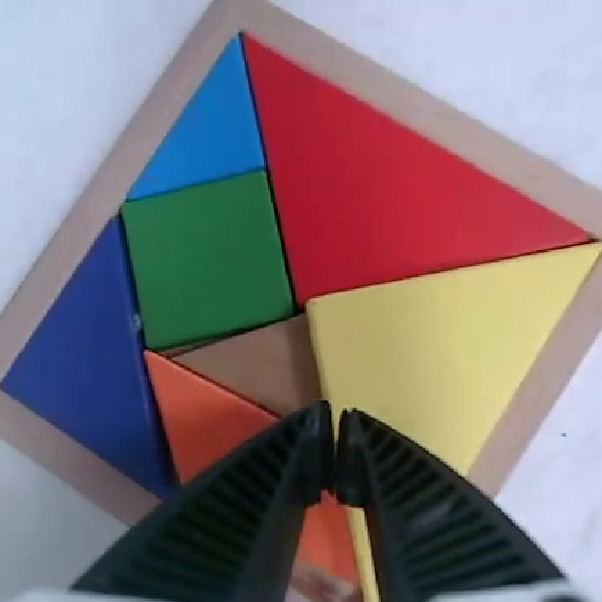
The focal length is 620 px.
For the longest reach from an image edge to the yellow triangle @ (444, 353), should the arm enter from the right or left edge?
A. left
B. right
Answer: A
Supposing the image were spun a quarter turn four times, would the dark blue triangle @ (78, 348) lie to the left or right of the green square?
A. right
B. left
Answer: B
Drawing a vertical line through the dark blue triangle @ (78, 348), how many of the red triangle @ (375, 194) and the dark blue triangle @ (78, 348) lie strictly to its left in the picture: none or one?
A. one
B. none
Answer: B
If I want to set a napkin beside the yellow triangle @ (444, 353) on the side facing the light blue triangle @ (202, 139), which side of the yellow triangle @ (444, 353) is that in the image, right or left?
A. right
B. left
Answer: B
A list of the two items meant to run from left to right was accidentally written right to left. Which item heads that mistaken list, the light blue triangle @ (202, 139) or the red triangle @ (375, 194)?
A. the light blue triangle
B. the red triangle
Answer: B
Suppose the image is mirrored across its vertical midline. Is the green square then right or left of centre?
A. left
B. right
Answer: B
